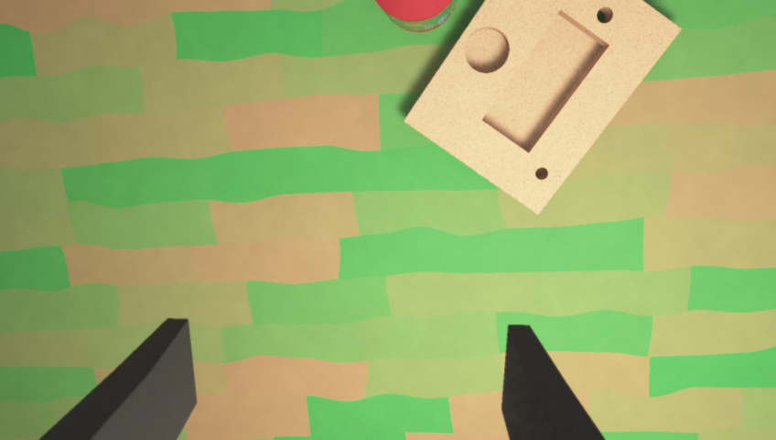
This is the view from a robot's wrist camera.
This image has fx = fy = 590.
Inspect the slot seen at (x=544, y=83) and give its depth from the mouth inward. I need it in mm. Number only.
19
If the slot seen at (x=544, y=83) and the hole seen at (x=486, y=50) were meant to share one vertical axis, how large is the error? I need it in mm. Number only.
53
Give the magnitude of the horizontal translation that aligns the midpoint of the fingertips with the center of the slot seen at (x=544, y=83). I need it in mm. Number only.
113
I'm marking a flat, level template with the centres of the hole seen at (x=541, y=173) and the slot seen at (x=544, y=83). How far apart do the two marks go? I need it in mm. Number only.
72
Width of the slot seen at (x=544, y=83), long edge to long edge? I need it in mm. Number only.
47
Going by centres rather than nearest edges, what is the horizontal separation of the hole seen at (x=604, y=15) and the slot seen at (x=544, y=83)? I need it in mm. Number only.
67
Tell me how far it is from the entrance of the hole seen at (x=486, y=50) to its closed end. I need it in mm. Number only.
17
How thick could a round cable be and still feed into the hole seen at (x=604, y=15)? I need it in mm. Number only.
12
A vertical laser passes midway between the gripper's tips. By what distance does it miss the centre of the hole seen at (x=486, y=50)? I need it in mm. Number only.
97
